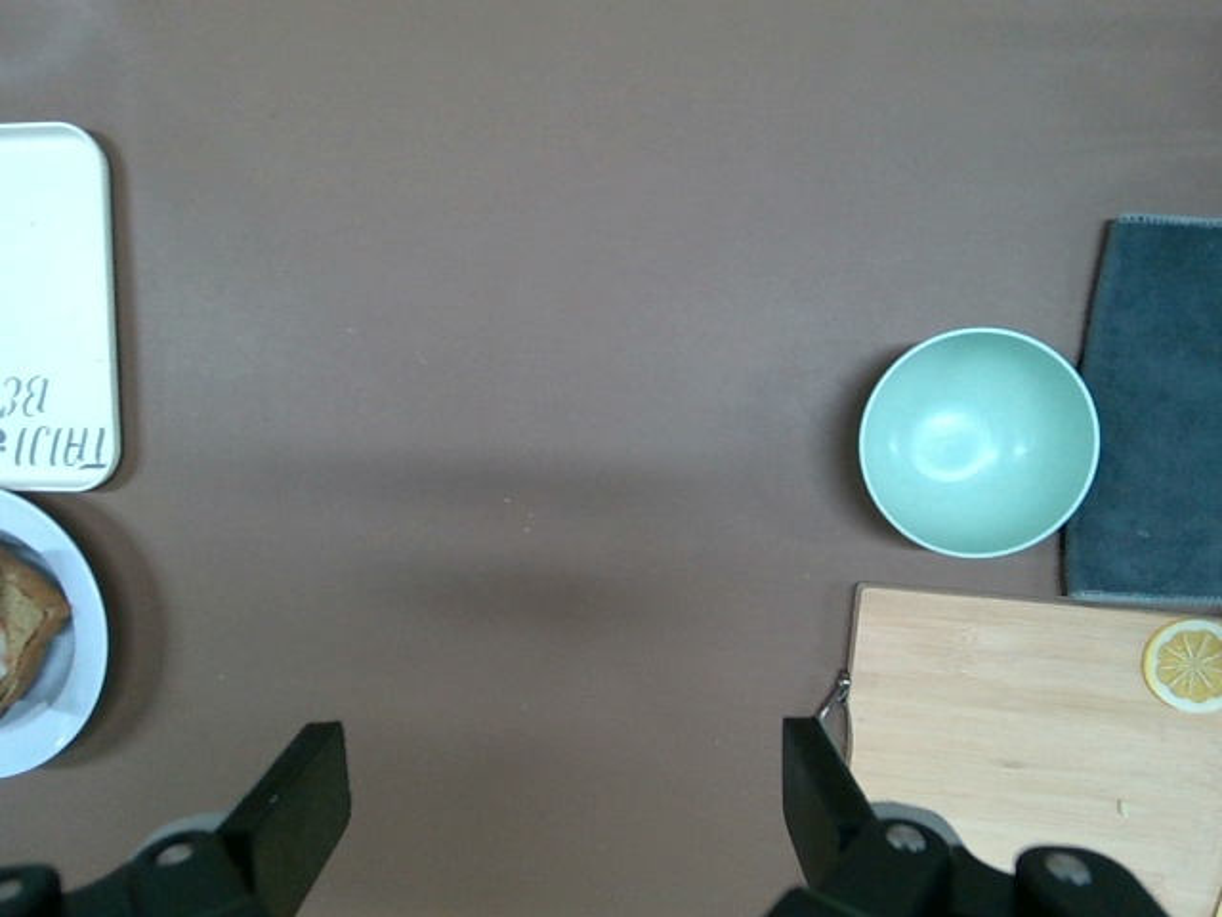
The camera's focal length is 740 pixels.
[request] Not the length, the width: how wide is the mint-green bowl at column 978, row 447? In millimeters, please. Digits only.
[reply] 132
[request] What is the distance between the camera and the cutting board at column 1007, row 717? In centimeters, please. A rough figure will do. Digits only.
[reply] 47
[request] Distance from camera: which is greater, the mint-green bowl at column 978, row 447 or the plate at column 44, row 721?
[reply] plate
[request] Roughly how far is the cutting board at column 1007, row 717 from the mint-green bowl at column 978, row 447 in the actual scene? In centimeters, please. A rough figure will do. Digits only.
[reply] 17
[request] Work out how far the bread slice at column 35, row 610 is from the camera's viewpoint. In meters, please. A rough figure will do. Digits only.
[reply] 0.52
